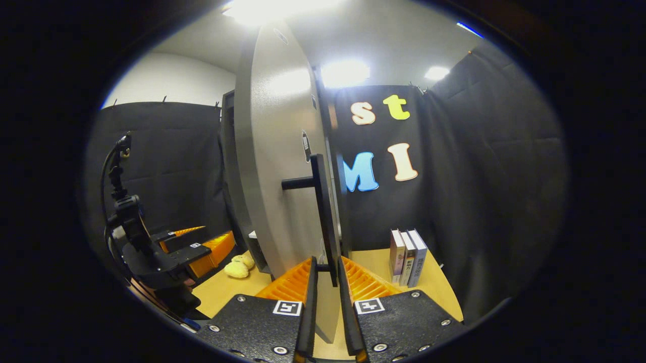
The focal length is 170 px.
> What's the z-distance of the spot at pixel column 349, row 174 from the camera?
93.3 cm
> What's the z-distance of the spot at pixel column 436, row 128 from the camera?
80.9 cm
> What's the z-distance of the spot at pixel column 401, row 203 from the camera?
84.8 cm
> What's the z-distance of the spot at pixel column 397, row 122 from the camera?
91.4 cm
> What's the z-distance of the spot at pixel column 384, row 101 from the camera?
95.7 cm
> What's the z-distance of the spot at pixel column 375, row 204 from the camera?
87.9 cm
